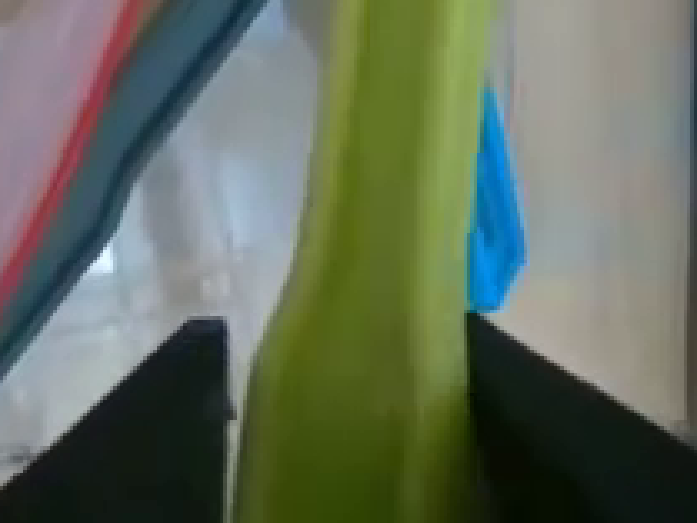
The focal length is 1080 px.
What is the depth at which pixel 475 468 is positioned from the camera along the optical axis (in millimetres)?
91

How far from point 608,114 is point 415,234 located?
0.543ft

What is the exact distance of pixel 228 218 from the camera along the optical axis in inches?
8.70

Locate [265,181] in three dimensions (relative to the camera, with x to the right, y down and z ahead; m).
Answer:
(-0.018, -0.017, 0.220)

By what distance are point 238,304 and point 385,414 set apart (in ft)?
0.49

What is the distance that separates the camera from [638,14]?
0.23 meters

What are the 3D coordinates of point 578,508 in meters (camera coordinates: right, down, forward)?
(0.014, 0.016, 0.073)

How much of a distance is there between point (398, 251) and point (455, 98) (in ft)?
0.04

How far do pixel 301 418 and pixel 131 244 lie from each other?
5.50 inches

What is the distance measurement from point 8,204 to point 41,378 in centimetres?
10.3

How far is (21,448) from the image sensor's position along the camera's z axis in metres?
0.23

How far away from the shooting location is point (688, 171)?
251mm

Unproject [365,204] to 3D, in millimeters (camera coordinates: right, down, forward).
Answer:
(1, -5, 84)

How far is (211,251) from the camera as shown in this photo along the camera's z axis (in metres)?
0.22

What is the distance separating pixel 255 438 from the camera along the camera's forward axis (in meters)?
0.09

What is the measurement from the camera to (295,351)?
0.08 meters

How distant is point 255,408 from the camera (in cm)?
8.5
